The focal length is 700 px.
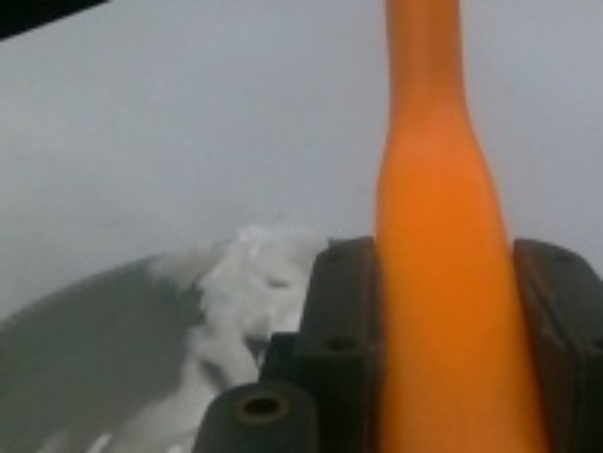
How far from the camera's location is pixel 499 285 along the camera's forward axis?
0.098 m

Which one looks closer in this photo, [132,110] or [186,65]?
[132,110]

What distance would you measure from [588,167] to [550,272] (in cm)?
17.6

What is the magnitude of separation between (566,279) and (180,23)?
0.351 m

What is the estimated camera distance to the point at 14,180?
29.8 cm

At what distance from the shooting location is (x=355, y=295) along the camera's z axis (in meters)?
0.092

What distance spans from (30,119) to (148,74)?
0.059m

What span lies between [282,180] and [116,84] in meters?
0.128

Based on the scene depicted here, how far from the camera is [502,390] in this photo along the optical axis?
82mm

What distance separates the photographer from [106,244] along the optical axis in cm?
25.7

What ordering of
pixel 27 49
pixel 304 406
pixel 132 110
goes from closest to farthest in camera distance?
pixel 304 406
pixel 132 110
pixel 27 49

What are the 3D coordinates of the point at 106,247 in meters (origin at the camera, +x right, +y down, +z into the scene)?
(-0.068, 0.008, 0.255)

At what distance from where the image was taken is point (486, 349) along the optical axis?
0.087 metres

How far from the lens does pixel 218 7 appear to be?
1.357ft

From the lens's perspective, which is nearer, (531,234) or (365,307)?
(365,307)

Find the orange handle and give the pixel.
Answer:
[441, 269]

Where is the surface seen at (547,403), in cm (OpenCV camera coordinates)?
(2.9, 2.1, 8.0)

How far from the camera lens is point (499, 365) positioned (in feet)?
0.279
